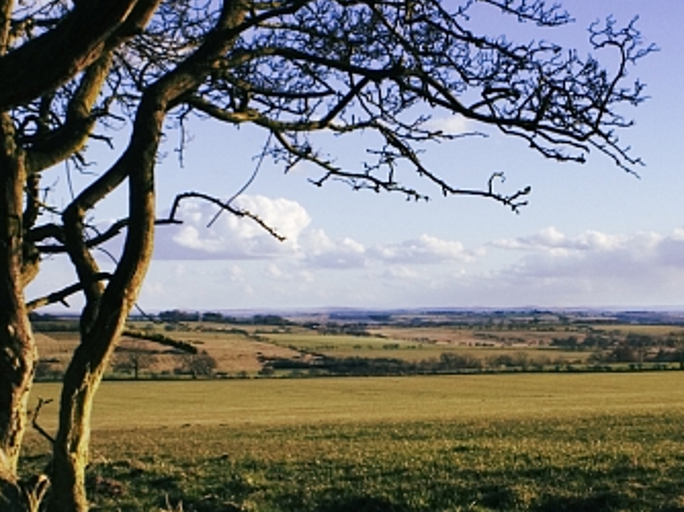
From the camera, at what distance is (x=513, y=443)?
728 inches

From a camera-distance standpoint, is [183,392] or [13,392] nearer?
[13,392]

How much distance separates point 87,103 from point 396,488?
653cm

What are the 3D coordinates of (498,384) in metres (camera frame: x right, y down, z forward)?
(7.68, 6.28, 57.67)

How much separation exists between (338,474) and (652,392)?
116 ft

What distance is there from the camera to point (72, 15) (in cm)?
696

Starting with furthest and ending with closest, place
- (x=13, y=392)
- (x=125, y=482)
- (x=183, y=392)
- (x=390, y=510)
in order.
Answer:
(x=183, y=392) → (x=125, y=482) → (x=390, y=510) → (x=13, y=392)

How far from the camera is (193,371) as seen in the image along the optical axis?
63.9 m

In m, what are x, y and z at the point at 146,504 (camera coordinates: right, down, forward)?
(-2.22, 2.85, 13.74)

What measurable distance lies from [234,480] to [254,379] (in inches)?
1920

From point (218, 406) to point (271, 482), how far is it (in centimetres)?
2902

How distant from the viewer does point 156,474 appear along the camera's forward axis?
15364 millimetres

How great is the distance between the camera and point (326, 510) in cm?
1298

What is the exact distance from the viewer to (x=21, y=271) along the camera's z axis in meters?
8.36

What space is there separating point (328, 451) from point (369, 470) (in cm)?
328

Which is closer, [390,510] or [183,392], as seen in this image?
[390,510]

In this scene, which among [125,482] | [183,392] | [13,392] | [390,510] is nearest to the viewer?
[13,392]

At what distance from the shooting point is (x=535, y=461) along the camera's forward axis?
49.2ft

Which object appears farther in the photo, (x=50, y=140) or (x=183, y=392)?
(x=183, y=392)

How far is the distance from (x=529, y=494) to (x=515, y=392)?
1512 inches

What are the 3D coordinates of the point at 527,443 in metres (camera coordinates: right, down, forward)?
(2.91, 2.94, 18.38)

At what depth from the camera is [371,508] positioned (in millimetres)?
12768

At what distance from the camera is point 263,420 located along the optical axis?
32.2 m
